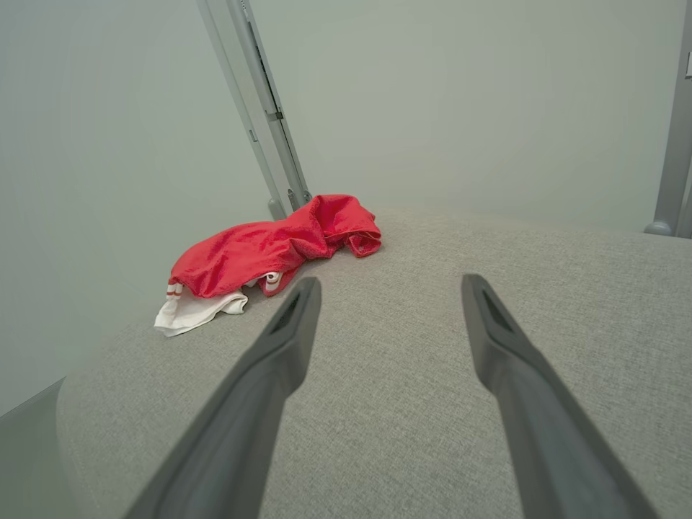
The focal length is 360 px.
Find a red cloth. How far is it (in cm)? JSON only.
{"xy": [261, 247], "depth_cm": 43.5}
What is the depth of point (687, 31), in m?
0.466
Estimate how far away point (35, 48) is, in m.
0.720
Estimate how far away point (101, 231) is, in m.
0.883
